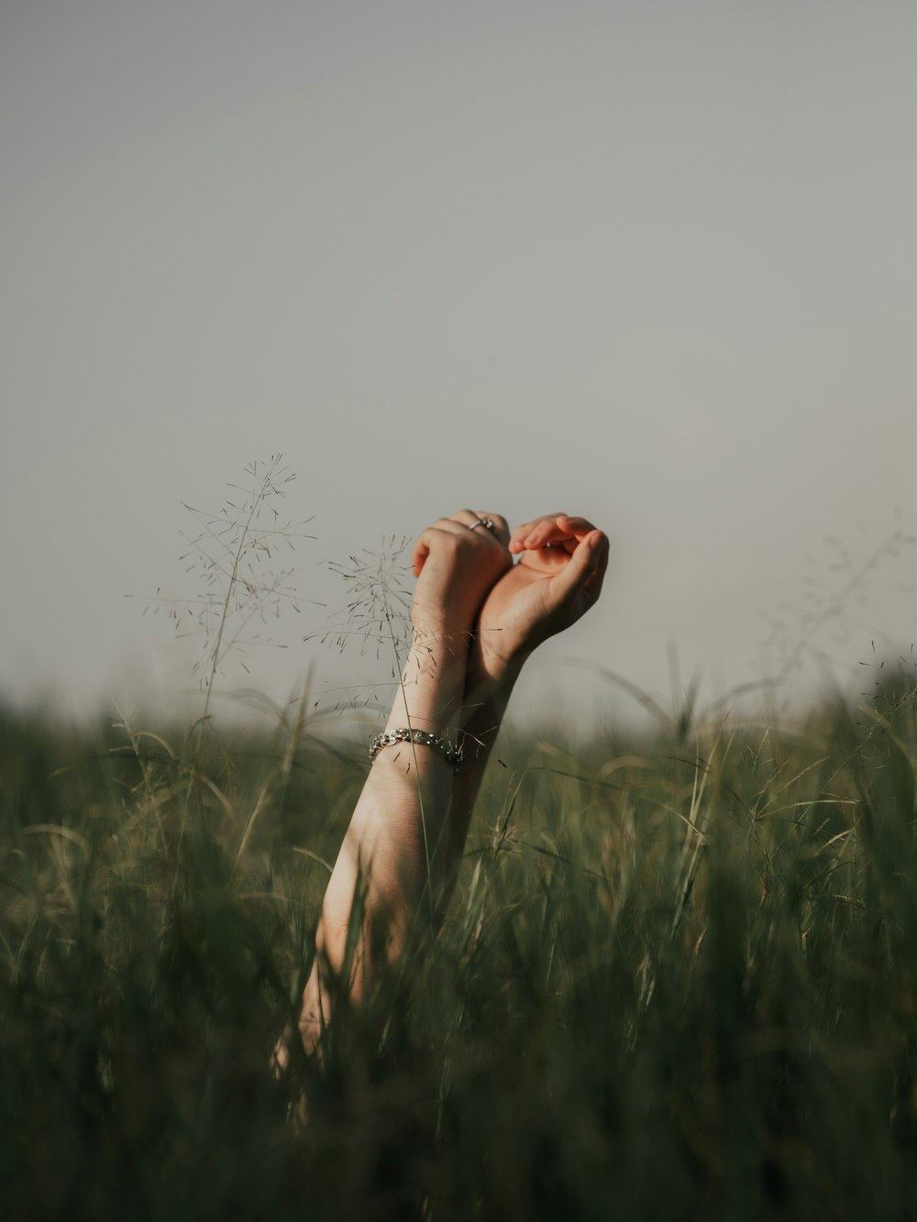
**Question:** wondering how long the silver bracelet @ (422, 741) is
Measure in metres.
**Answer:** 0.06 metres.

**Question:** I want to know how far the silver bracelet @ (422, 741) is from the camera. Measure in metres.
**Answer:** 1.23 metres.

